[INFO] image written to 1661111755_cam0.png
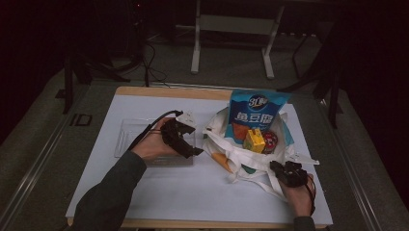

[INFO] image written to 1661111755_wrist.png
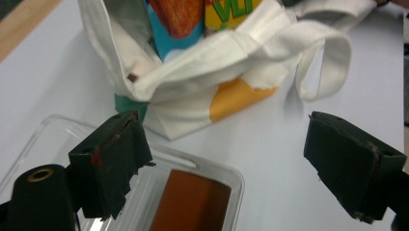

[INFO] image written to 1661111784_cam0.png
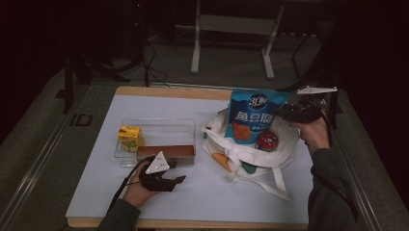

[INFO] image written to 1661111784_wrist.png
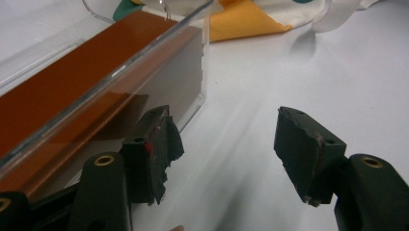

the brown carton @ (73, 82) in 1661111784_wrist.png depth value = 9.3 cm.
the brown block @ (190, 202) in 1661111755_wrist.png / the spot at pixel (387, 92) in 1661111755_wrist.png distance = 27.9 cm.
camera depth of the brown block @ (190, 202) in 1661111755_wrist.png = 15.0 cm.
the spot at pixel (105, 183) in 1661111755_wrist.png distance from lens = 6.8 cm.
